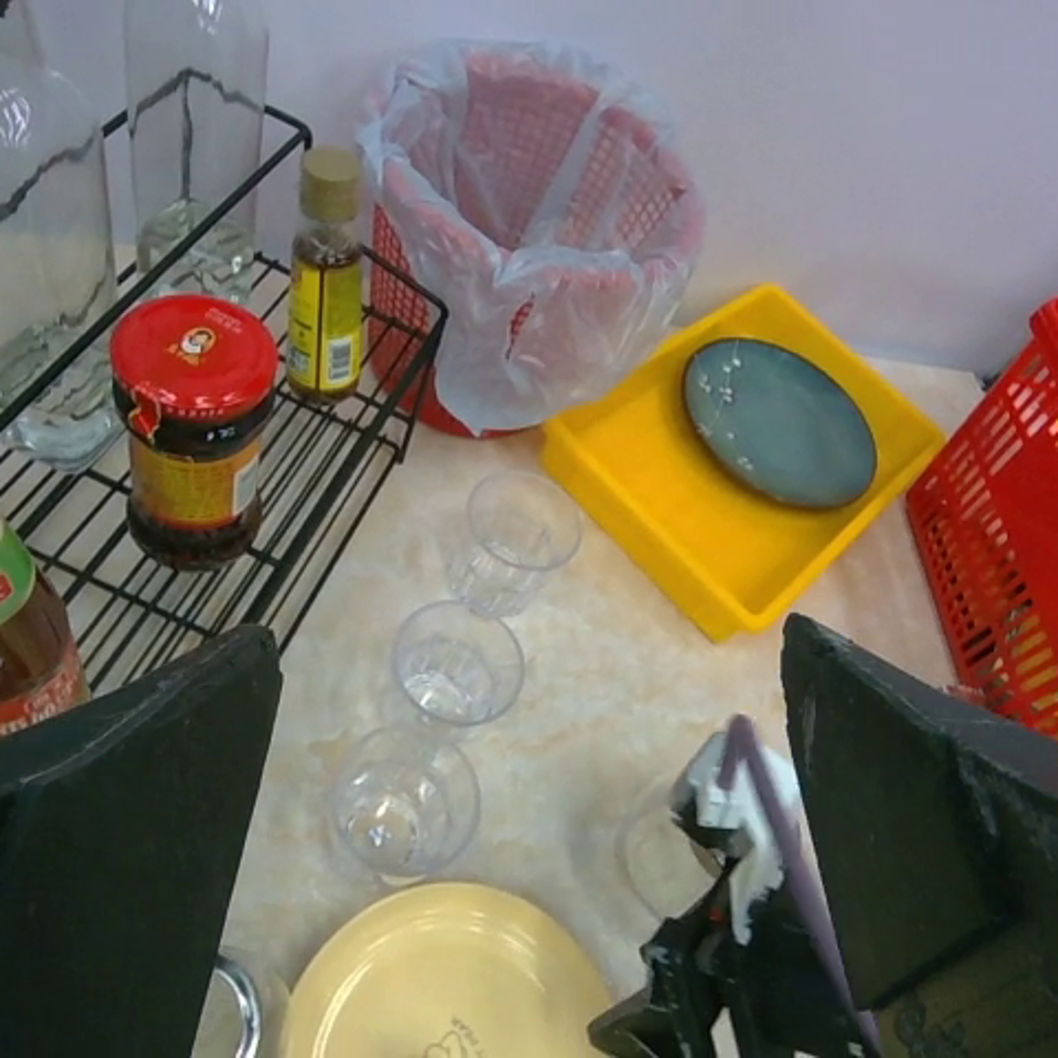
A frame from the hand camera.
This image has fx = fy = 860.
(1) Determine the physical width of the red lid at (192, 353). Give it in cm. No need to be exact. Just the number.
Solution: 6
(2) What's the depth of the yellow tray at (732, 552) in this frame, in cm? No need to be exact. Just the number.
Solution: 76
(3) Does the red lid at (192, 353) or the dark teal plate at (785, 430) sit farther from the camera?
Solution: dark teal plate
